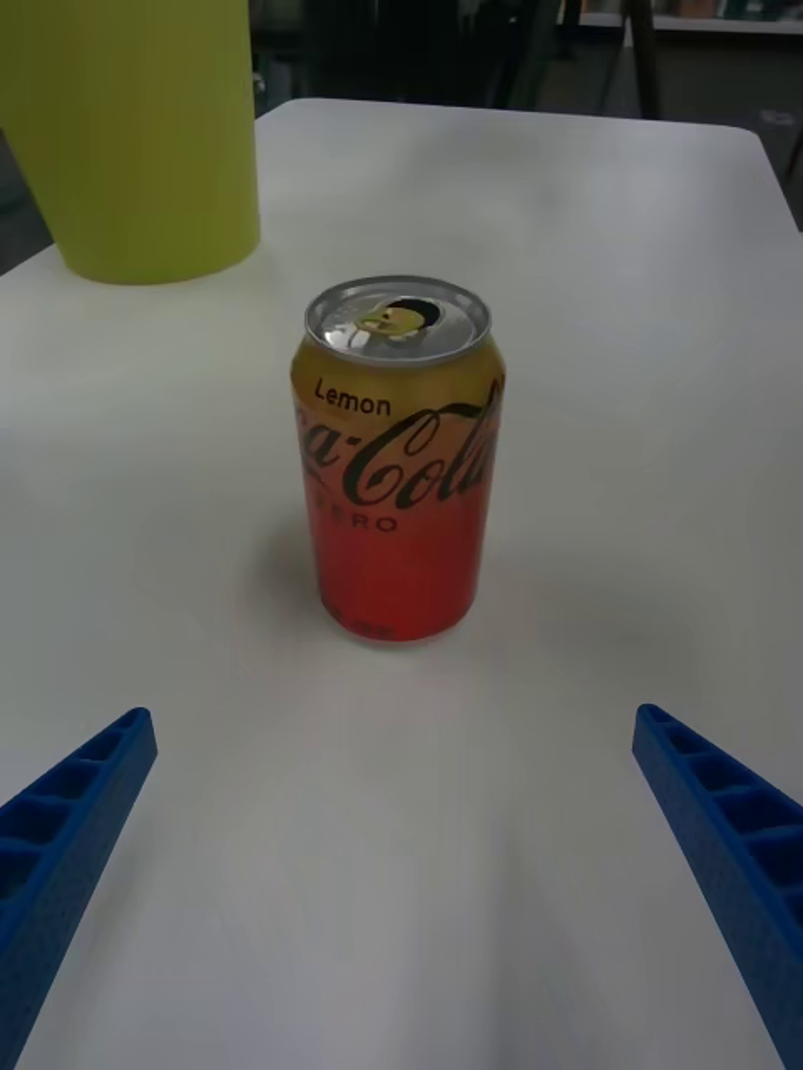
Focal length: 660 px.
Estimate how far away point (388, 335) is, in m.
0.184
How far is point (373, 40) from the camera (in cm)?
146.9
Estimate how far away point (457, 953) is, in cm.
18.1
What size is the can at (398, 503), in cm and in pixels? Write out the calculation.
Real size ~ 12.8 cm
Edge pixels: (398, 276), (398, 641)
Apparent size = 641 - 276 = 365 px
